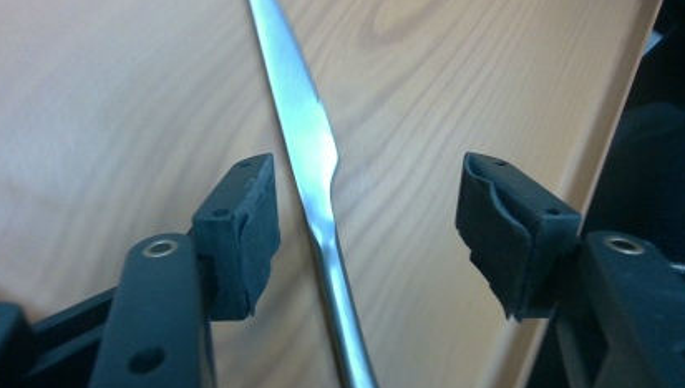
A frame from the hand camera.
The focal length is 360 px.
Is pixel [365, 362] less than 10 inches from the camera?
yes

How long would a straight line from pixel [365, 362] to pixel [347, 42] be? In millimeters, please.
~143 millimeters

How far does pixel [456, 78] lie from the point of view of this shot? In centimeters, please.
~19.0 centimeters

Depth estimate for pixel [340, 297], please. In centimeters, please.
~14.9 centimeters

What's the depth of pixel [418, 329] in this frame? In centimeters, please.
~16.0 centimeters

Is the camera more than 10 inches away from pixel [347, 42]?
no

